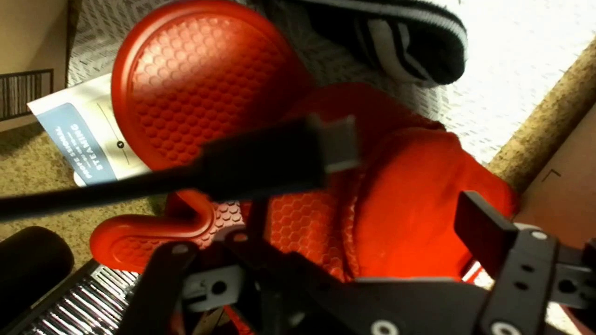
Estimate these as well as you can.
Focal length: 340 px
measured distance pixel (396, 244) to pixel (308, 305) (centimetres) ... 14.2
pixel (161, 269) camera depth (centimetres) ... 9.8
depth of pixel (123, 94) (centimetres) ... 18.6
